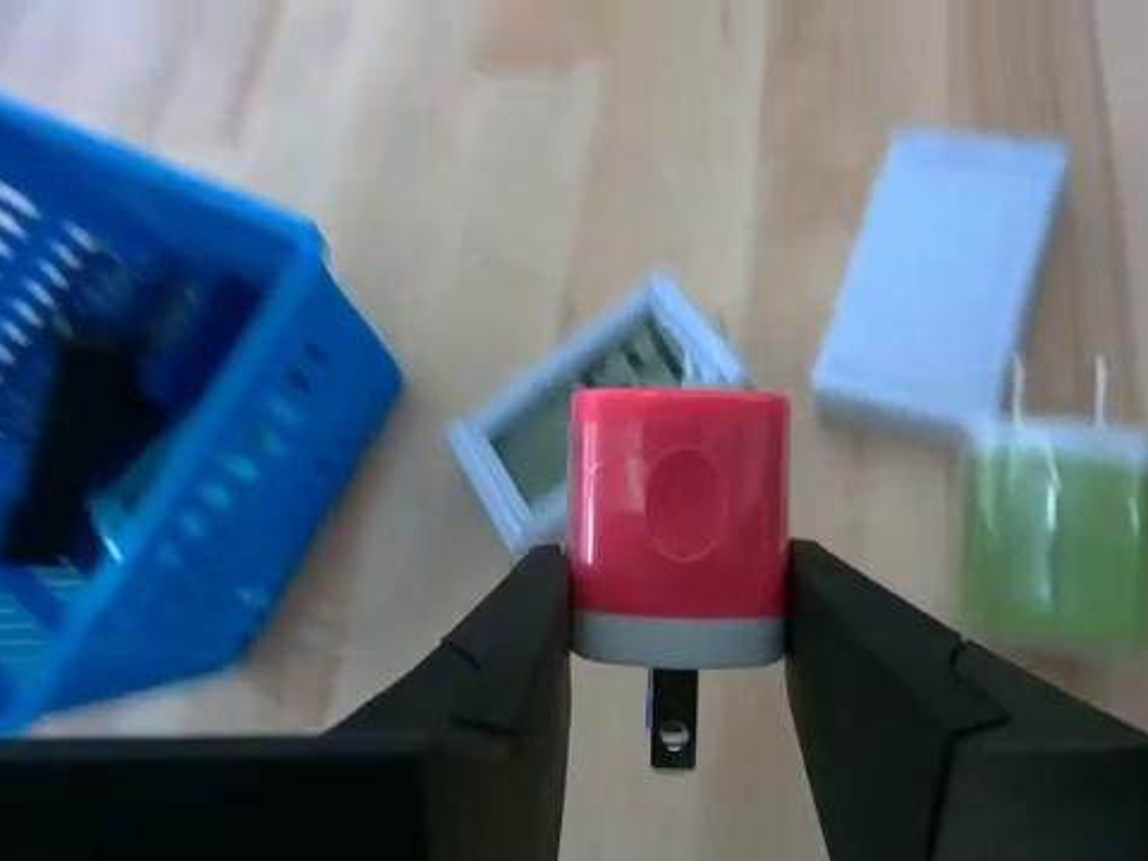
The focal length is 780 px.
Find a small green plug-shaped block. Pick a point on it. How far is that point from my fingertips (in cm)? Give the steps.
Where the fingertips would meet: at (683, 573), depth ≈ 11.0 cm
Small green plug-shaped block: at (1060, 532), depth ≈ 11.6 cm
Forward = object depth − fingertip depth = 11.6 − 11.0 = 0.6 cm
Right of the fingertips ≈ 5.8 cm
Down from the fingertips ≈ -0.5 cm
Distance = √(forward² + right² + down²) = √(0.6² + 5.8² + (-0.5)²) = 5.9 cm
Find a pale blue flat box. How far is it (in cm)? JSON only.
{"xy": [941, 283], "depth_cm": 14.8}
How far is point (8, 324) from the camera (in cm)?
23.3
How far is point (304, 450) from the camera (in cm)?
17.4
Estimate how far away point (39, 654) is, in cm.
16.1
